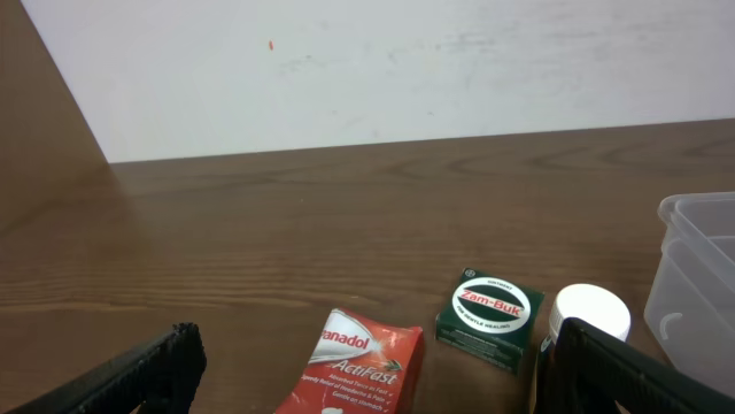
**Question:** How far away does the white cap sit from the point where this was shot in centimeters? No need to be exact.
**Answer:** 17 cm

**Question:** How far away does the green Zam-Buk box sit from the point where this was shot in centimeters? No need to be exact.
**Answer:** 27 cm

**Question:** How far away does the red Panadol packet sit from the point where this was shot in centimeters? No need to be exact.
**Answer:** 23 cm

